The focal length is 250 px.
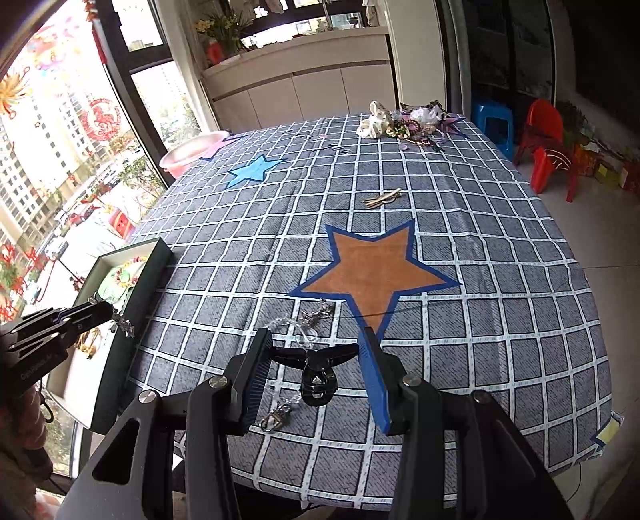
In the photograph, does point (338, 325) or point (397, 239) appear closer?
point (338, 325)

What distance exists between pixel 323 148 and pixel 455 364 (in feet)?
1.419

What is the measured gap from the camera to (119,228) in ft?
2.980

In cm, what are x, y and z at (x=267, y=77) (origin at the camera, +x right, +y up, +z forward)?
(-27.1, 114.4, 107.9)

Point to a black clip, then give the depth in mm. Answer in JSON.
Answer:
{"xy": [318, 372], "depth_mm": 108}

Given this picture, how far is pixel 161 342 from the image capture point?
0.236 metres

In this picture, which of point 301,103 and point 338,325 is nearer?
point 338,325

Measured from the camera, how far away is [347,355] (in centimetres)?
11.6

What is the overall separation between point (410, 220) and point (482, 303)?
0.424 feet

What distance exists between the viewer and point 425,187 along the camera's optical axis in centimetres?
30.2

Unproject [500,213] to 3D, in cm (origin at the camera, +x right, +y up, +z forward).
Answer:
(24.4, 7.8, 24.7)

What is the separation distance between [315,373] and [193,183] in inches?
21.14

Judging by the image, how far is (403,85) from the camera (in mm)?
951

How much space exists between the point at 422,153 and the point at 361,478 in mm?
451

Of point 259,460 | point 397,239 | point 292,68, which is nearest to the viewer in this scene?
point 259,460

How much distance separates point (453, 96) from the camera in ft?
2.986

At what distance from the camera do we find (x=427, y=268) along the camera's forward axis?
22.3 cm

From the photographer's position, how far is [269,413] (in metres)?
0.172
